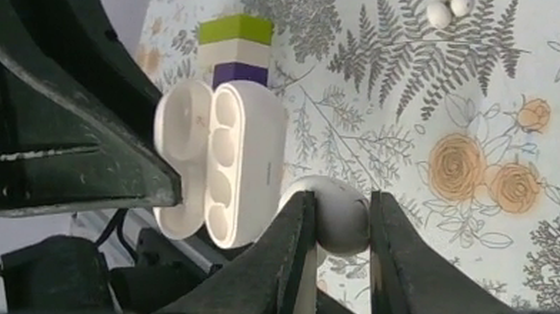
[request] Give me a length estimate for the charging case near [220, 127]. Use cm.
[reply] 6.3 cm
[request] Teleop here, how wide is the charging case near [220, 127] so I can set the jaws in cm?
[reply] 4.2 cm
